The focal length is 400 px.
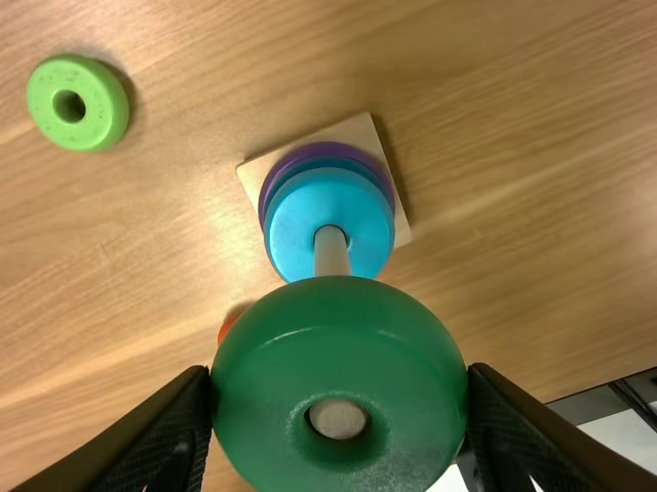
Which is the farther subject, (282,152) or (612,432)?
(612,432)

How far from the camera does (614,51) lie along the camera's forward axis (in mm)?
233

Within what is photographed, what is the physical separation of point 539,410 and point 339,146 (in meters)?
0.17

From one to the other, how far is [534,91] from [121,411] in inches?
14.91

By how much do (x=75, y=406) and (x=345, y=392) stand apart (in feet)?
1.09

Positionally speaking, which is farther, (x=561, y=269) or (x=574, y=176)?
(x=561, y=269)

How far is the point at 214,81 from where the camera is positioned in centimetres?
23.5

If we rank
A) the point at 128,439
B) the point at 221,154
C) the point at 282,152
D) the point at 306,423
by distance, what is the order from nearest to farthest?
the point at 128,439
the point at 306,423
the point at 282,152
the point at 221,154

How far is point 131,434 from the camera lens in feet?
0.20

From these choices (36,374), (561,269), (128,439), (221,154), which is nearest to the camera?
(128,439)

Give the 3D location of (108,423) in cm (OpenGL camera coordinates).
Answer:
(-18.3, -14.8, -32.5)

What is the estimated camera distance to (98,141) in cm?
22.7

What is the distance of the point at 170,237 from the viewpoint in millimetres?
269

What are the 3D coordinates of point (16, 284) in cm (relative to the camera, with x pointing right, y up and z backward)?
(-22.2, -2.9, -28.0)

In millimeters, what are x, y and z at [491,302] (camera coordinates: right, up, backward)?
(116, -43, -291)

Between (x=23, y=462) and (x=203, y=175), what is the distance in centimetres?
30.4

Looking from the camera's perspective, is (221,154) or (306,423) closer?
(306,423)

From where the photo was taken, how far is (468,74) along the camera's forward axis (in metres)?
0.24

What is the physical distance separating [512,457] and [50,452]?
40.3cm

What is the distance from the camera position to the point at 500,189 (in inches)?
10.28

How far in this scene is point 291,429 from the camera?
8.2 centimetres

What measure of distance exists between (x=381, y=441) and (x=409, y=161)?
0.20 metres

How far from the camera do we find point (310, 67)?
9.18 inches
